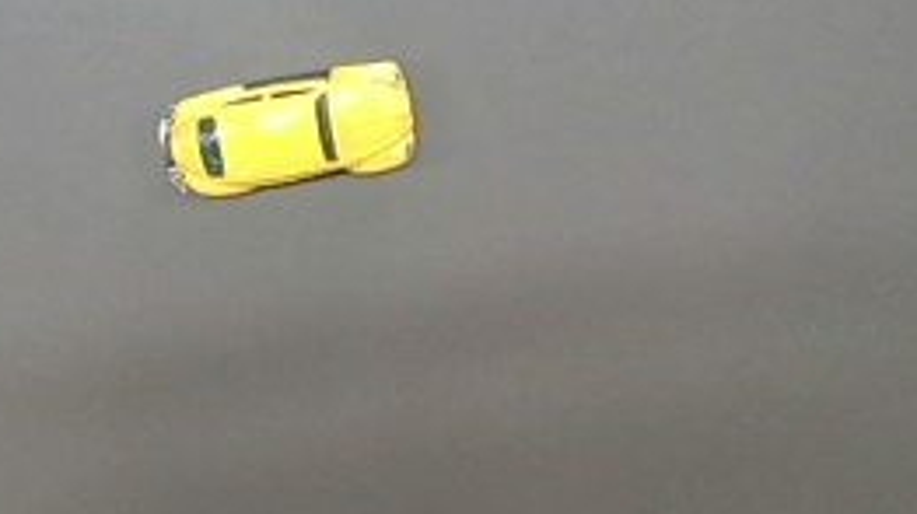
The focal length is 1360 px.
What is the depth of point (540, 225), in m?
0.607
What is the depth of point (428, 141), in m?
0.604
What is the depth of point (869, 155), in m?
0.601
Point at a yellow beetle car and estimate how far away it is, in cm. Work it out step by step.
Position in the image: (341, 120)
Endpoints: (164, 150), (409, 112)
Span in pixels = √((409 - 164)² + (150 - 112)²) = 248 px
Actual span ≈ 10.7 cm
Depth = focal length × actual span / span in pixels = 1360 × 10.7 / 248 = 58.7 cm
